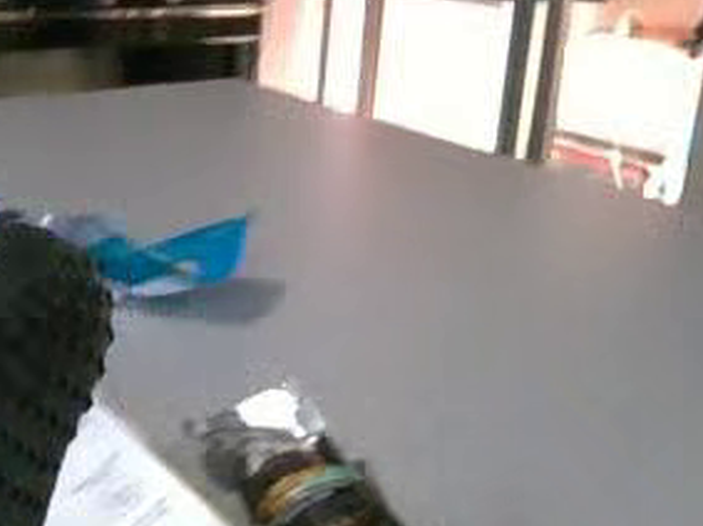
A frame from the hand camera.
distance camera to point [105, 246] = 52 cm
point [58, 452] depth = 9 cm
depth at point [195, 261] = 54 cm
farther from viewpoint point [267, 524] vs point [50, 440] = Point [267, 524]
